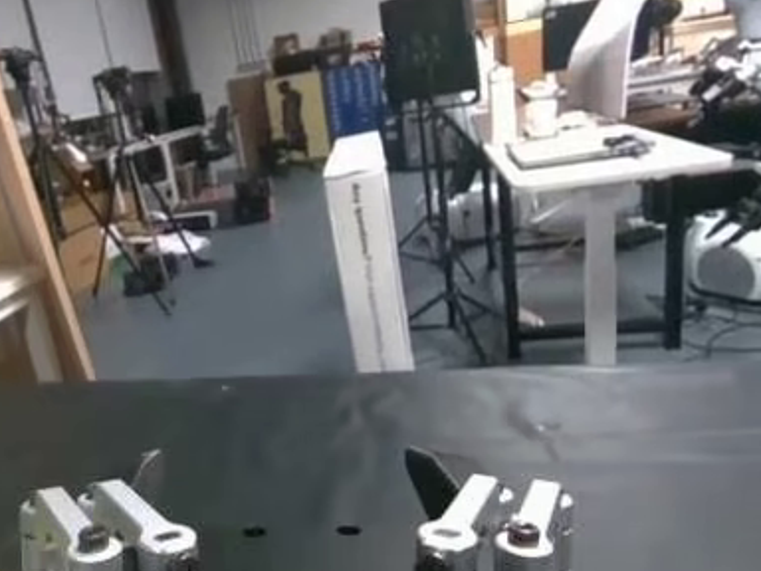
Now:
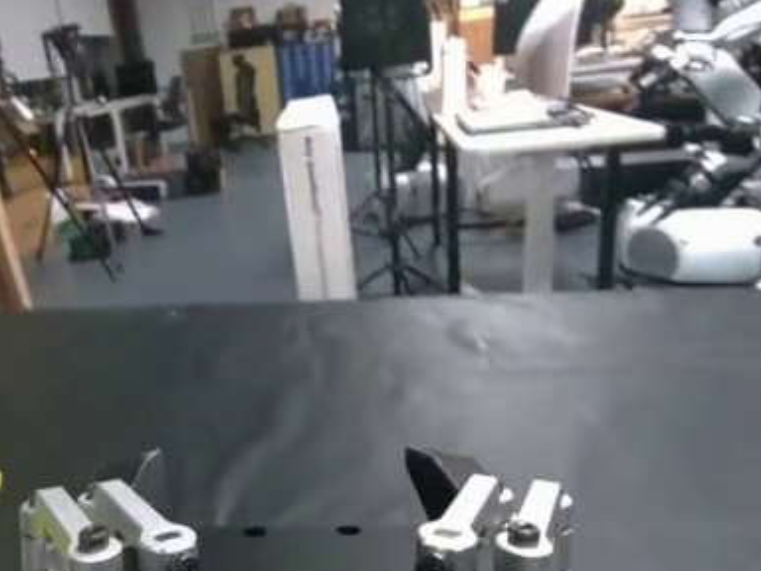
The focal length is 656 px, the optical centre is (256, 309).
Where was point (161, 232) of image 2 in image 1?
[212, 264]
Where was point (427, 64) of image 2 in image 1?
[474, 92]
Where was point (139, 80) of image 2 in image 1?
[187, 112]
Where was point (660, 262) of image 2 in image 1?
[735, 281]
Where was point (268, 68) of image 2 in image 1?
[314, 93]
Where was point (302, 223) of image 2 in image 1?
[352, 267]
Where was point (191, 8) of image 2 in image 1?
[236, 38]
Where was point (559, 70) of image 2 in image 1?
[615, 90]
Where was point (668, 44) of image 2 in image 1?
[733, 55]
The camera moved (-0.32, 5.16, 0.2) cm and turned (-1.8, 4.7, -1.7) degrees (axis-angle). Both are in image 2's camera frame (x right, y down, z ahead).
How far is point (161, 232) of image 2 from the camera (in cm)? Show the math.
In image 1: (212, 264)
Lens distortion: small
With the camera's turn undone = (212, 264) rotated by (1.8, -4.7, 1.7) degrees = (159, 241)
Disparity in y = 241 - 232 = 9 px, too small to triangulate
Estimated depth ~ 431.0 cm
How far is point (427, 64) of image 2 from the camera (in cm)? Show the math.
In image 1: (474, 92)
Lens distortion: small
With the camera's turn undone = (474, 92) rotated by (1.8, -4.7, 1.7) degrees = (424, 80)
Disparity in y = 80 - 64 = 16 px
Pixels from centre = 80 - 309 = -229 px
Depth = (focal length * move down - pixels from centre * move ahead) / disparity = (656 * 5.16 - (-229) * 0.2) / 16 = (3384.96 - (-45.8)) / 16 = 3430.76 / 16 = 214.4 cm
